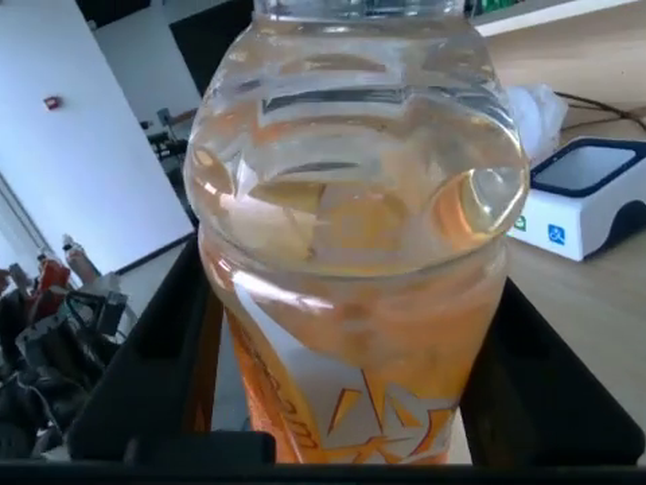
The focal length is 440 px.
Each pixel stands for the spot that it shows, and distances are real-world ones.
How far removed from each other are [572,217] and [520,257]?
7.1 cm

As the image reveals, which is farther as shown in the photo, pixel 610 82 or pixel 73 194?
pixel 73 194

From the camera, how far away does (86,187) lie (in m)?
3.516

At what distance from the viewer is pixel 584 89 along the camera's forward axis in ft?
2.394

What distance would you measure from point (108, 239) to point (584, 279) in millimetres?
3872

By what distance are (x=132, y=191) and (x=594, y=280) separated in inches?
148.11

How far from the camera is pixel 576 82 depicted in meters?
0.739

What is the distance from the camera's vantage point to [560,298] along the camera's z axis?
372 millimetres

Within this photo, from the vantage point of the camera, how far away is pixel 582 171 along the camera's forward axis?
0.416 metres

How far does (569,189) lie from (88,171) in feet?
12.505

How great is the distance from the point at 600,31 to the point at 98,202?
12.133 ft

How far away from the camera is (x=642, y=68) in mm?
637

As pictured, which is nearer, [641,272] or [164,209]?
[641,272]

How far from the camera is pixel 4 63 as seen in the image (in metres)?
3.226

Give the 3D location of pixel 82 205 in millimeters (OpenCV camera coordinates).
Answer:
(-2012, -309, 3530)

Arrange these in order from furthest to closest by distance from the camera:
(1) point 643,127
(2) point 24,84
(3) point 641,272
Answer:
(2) point 24,84, (1) point 643,127, (3) point 641,272

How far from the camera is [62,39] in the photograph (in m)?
3.302

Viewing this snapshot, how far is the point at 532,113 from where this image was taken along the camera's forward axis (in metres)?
0.620

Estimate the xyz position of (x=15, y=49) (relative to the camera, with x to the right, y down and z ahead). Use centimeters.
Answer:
(-238.8, -150.0, 322.8)

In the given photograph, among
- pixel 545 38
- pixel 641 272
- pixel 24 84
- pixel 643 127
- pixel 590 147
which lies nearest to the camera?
pixel 641 272

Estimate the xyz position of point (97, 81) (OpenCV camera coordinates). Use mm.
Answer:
(-1820, -1296, 3403)

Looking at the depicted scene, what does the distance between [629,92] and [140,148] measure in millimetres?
3562

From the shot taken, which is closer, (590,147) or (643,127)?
(590,147)
